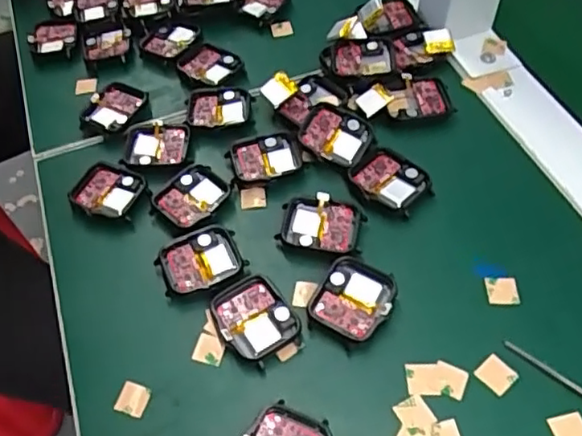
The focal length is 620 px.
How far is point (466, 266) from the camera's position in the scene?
353mm

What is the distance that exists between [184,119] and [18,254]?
1.063 feet

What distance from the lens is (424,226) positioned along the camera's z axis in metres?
0.369

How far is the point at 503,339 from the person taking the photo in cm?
33.1

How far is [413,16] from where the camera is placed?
0.478 meters

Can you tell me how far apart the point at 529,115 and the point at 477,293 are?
0.144 m

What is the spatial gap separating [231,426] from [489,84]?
0.283 meters

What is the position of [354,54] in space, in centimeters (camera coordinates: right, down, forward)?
(4.3, -11.4, 43.3)

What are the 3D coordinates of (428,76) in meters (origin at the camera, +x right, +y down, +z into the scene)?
(0.093, -0.097, 0.433)

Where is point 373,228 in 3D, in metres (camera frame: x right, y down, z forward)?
(0.047, 0.006, 0.368)

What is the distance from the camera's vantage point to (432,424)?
1.008ft

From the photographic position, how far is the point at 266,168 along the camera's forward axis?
1.288 feet

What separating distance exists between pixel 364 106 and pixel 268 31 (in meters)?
0.116

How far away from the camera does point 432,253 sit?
1.174 ft

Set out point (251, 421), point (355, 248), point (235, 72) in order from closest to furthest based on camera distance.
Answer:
1. point (251, 421)
2. point (355, 248)
3. point (235, 72)

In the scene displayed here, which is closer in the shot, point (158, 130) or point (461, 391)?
point (461, 391)

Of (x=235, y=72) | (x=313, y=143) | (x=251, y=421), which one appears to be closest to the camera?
(x=251, y=421)

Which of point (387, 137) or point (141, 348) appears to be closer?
point (141, 348)

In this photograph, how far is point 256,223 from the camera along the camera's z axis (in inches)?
14.92

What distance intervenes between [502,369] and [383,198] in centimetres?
11.2

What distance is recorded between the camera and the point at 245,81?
1.459 ft

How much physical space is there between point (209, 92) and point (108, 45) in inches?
4.07

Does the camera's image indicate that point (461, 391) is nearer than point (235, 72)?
Yes
